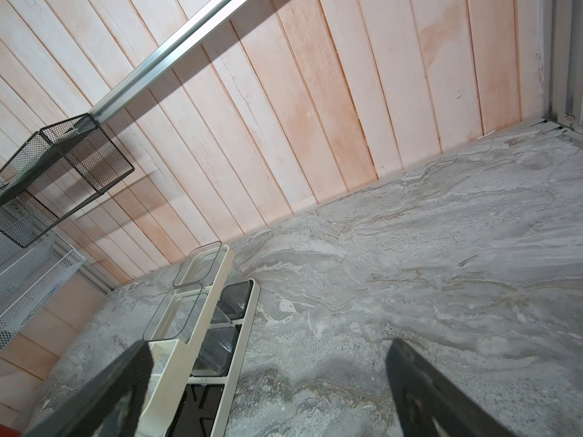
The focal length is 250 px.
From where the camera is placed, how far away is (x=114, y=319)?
63.9 cm

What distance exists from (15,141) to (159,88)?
0.45 metres

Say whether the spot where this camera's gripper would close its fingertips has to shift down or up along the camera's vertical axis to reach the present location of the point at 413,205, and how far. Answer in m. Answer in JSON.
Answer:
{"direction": "up", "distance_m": 0.070}

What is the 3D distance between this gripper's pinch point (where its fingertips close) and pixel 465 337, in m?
0.25

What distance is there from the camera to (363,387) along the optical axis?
0.865 ft

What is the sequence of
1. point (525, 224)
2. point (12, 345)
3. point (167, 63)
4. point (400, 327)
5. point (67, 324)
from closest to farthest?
point (400, 327)
point (525, 224)
point (167, 63)
point (12, 345)
point (67, 324)

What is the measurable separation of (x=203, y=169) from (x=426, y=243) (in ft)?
1.55

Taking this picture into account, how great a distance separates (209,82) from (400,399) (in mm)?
523

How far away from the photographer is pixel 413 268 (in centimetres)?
33.7

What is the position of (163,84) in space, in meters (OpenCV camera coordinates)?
(-0.263, -0.255, 0.475)

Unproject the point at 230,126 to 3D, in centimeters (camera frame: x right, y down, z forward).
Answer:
(-13.2, -18.2, 50.5)

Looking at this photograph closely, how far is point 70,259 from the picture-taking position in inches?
26.66

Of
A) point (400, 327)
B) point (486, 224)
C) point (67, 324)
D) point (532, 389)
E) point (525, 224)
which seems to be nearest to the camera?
point (532, 389)

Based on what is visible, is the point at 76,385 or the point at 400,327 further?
the point at 76,385

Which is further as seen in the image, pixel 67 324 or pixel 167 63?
pixel 67 324

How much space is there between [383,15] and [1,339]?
3.163 feet

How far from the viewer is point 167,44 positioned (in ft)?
1.34

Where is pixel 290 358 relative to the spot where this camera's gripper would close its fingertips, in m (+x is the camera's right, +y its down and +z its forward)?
(0.005, 0.122, 0.227)

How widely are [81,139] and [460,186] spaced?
0.69 metres

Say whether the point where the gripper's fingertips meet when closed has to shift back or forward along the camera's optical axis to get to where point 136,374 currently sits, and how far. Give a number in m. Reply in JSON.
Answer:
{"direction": "back", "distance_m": 0.022}

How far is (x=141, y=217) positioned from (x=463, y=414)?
0.77 meters

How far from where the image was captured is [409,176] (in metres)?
0.47

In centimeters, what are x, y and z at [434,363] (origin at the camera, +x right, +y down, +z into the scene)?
(13.7, 13.2, 25.3)

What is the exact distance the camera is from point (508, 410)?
21.1cm

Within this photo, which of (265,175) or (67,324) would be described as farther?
(67,324)

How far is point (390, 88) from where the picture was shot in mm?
439

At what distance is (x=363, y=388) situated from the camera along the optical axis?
26.2cm
